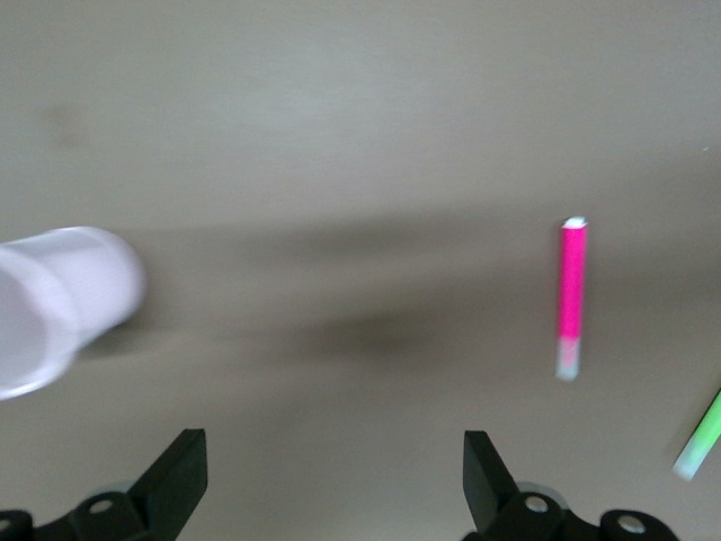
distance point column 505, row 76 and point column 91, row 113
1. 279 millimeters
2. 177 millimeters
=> 1
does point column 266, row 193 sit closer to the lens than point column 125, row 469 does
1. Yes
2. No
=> 1
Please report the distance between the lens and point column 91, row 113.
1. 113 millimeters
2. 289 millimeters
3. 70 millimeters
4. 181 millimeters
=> 2
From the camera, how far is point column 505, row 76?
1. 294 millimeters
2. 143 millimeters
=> 1
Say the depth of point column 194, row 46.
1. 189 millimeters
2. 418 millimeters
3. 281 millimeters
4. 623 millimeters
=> 3
